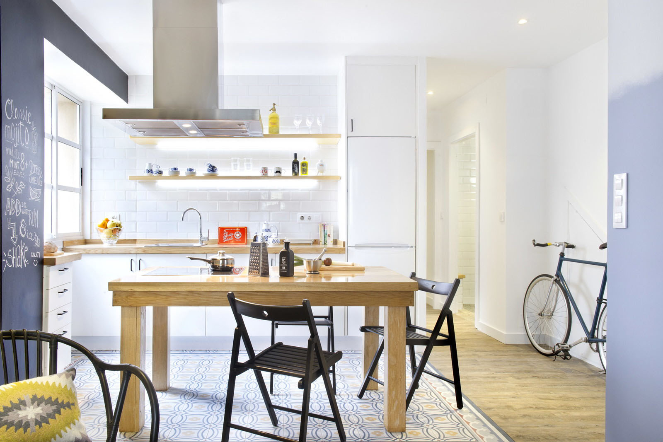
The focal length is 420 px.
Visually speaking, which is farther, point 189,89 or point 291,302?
point 189,89

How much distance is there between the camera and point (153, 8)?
122 inches

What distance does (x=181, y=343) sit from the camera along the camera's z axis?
4.07 meters

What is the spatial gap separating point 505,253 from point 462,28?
2234mm

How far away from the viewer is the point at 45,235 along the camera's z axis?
3893 mm

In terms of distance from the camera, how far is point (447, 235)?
19.6ft

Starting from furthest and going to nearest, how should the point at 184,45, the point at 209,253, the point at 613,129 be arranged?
the point at 209,253 → the point at 184,45 → the point at 613,129

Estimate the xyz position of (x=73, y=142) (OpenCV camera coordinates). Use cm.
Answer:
(-267, -81, 435)

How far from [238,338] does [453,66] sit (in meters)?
3.64

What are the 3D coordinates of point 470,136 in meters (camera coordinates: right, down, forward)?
(1.76, -1.06, 5.31)

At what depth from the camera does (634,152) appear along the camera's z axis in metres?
1.71

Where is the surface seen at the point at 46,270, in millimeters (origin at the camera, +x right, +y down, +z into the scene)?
(-2052, 355, 3023)

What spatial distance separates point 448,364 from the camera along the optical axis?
372 cm

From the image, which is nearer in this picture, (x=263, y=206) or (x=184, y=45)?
(x=184, y=45)

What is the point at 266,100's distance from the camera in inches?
185

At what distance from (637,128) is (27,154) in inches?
136

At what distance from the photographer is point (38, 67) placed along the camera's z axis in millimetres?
2943

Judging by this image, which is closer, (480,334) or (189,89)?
(189,89)

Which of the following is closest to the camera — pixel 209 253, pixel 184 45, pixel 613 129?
pixel 613 129

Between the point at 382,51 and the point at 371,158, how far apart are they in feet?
3.39

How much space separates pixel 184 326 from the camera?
13.2ft

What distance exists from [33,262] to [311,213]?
2.61 meters

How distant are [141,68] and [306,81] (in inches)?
68.0
